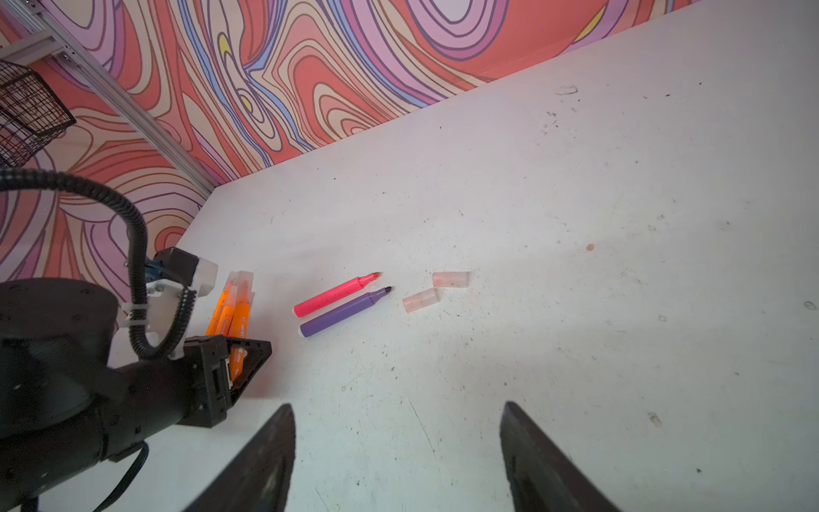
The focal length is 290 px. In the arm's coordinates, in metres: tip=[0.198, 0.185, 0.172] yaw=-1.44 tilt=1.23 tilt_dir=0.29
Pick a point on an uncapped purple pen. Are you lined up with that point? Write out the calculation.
Uncapped purple pen: pixel (344, 312)
Where the gripper would land if it went straight down: (483, 476)
Error right in the picture ≈ -0.126 m
Error up in the picture ≈ 0.152 m
Picture right, in the arm's axes = (cos(yaw), sin(yaw)) = (cos(-1.44), sin(-1.44)) = (0.130, -0.991)
Picture up, in the arm's axes = (-sin(yaw), cos(yaw)) = (0.991, 0.130)
Move = error right × picture right + error up × picture up = -0.126 × (0.130, -0.991) + 0.152 × (0.991, 0.130) = (0.134, 0.145) m
Goal = tip + move = (0.198, 0.185) + (0.134, 0.145) = (0.332, 0.330) m
Distance to move = √(0.134² + 0.145²) = 0.197 m
Lined up (within 0.02 m)? 0.197 ≥ 0.02, so no
